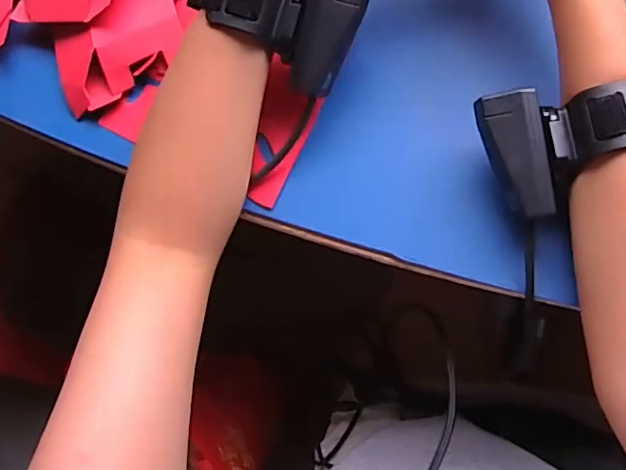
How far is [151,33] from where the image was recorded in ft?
1.264

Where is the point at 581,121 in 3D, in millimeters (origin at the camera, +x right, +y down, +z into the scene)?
(136, -55, 274)

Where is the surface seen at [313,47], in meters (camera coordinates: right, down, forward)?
(-0.001, -0.103, 0.318)

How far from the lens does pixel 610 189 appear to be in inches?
10.41

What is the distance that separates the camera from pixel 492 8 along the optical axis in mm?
361

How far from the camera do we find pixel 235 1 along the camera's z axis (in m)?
0.299

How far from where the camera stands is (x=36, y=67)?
41.9 cm

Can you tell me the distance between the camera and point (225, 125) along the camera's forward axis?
32.5 centimetres

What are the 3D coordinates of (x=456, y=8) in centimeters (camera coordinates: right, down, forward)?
(9.3, -15.0, 36.4)

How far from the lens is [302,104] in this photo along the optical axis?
345 millimetres

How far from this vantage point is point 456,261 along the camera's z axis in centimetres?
32.7

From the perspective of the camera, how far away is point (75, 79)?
39.5 cm
